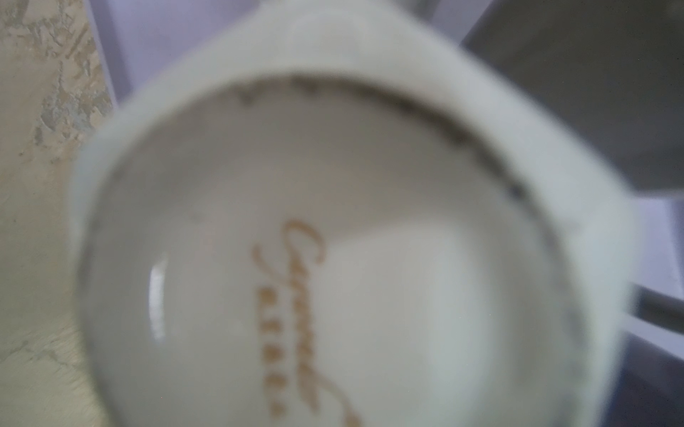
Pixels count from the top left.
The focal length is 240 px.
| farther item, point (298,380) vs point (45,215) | point (45,215) |
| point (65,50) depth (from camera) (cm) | 15 |
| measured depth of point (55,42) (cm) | 15 |
